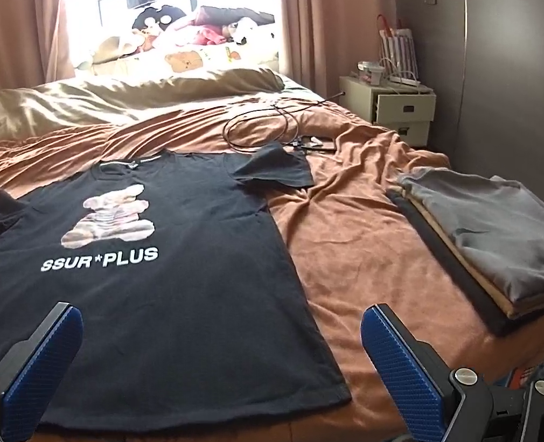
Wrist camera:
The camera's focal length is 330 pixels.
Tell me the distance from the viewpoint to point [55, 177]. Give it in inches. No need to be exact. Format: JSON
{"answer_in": 29}

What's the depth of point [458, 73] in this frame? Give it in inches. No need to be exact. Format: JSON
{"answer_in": 54}

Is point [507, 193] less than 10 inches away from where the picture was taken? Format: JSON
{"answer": false}

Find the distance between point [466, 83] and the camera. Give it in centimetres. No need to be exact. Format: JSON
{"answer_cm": 135}

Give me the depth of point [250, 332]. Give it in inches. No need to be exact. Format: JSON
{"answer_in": 13}

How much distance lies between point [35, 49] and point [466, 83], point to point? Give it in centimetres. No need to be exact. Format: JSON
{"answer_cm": 222}

